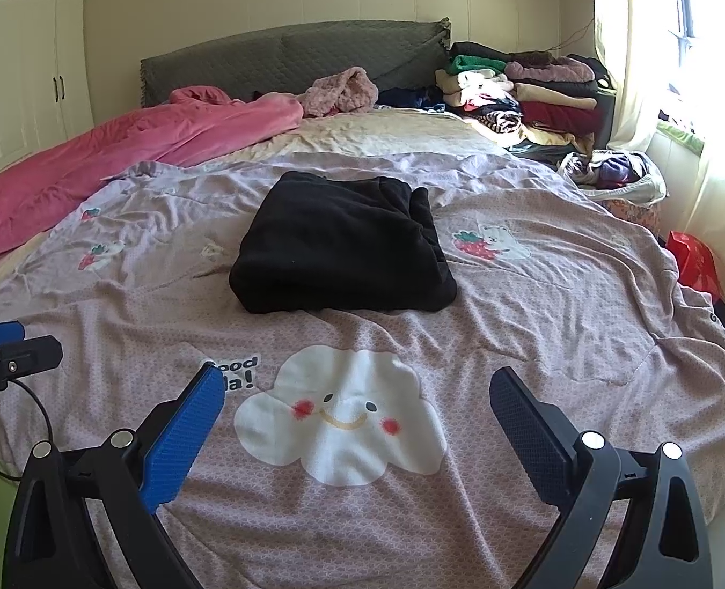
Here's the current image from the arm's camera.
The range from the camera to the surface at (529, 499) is 5.8 in.
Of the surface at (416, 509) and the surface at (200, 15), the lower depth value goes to the surface at (416, 509).
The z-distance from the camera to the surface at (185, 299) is 12.1 in.
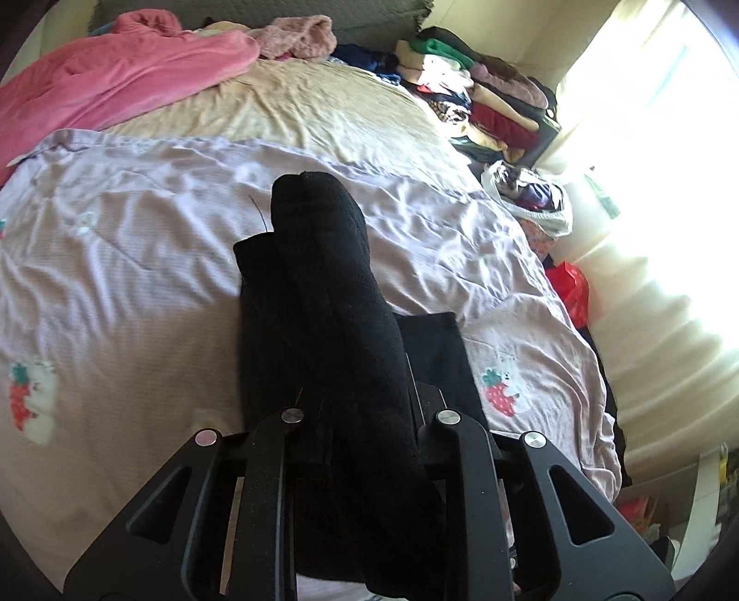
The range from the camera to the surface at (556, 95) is 49.9 in.
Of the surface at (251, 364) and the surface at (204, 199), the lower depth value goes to the surface at (251, 364).
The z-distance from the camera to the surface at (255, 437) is 2.6 in.
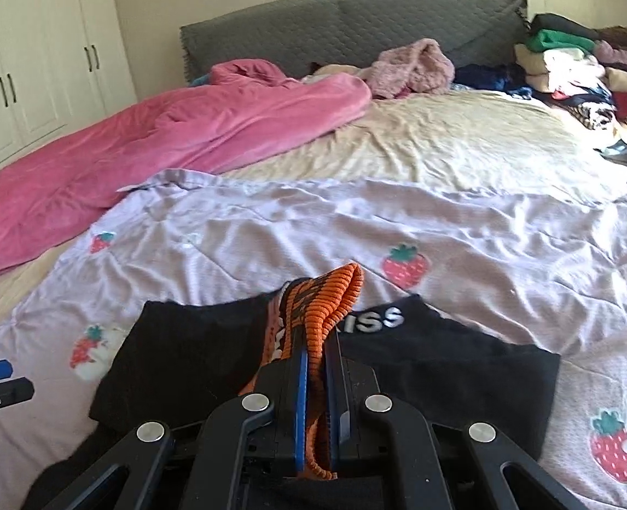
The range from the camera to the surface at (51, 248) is 26.2 in.
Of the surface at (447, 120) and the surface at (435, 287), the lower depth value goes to the surface at (435, 287).
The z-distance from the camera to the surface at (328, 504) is 7.0 in.
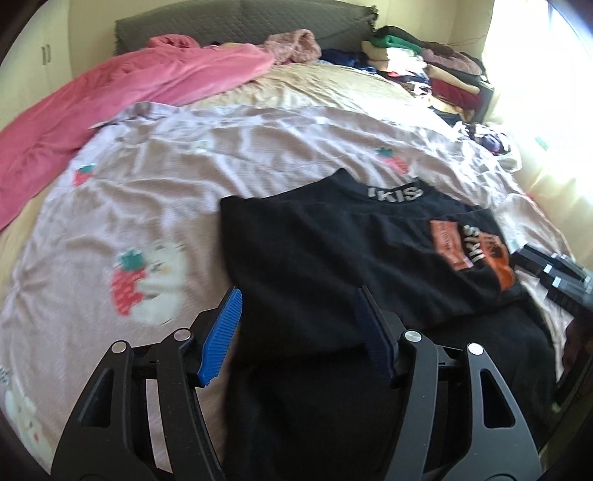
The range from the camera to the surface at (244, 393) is 4.9 in.
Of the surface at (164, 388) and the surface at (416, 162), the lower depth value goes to the surface at (164, 388).
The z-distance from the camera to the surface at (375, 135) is 15.0 in.
